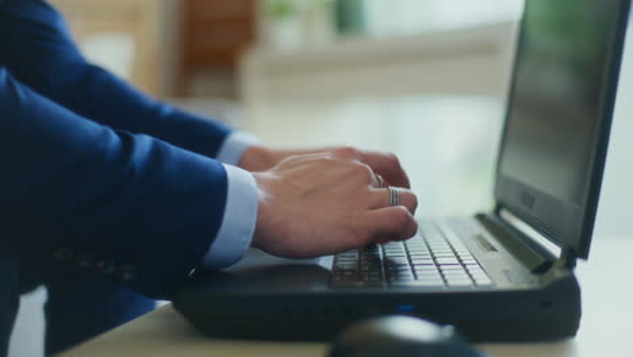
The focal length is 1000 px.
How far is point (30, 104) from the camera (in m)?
0.692
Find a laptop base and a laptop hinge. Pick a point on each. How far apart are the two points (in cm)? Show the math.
Laptop base: at (360, 304), depth ≈ 66.9 cm
Laptop hinge: at (520, 242), depth ≈ 81.9 cm
Gap across the image ≈ 14.1 cm
Depth gap = 81.9 − 66.9 = 15.0 cm
Distance = √(gap across the image² + depth gap²) = √(14.1² + 15.0²) = 20.6 cm
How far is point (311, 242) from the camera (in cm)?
75.5
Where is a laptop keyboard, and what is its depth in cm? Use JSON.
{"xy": [410, 264], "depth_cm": 75.0}
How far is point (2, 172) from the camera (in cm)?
67.9
